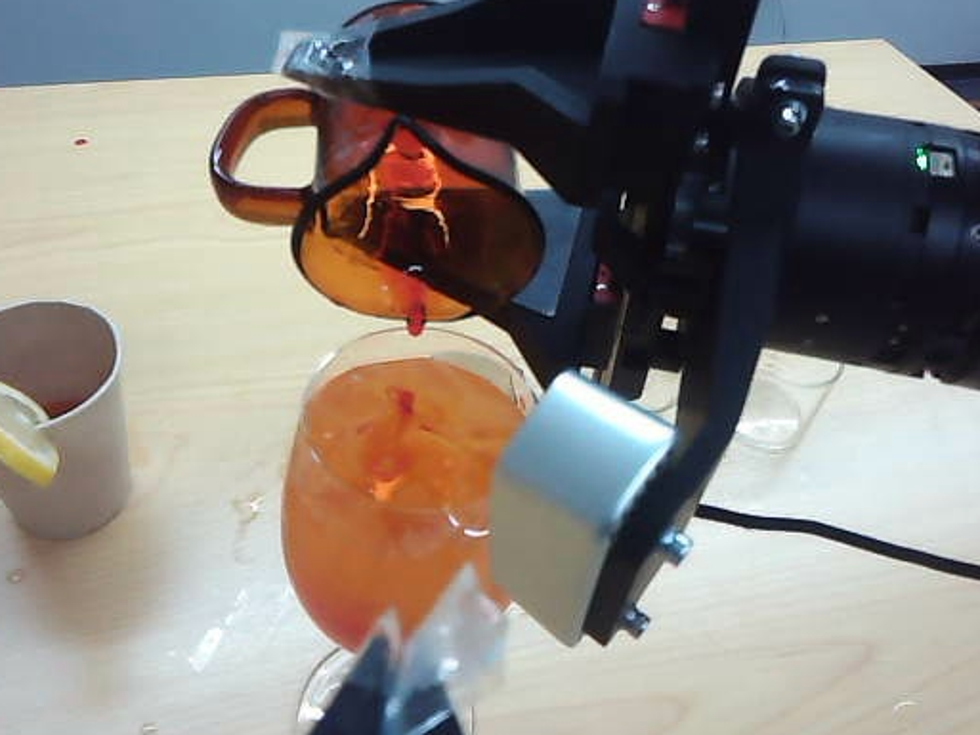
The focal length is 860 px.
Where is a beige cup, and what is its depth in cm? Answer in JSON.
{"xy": [54, 352], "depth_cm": 40.0}
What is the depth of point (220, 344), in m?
0.51
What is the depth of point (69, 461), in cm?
36.1
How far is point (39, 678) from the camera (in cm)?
36.2
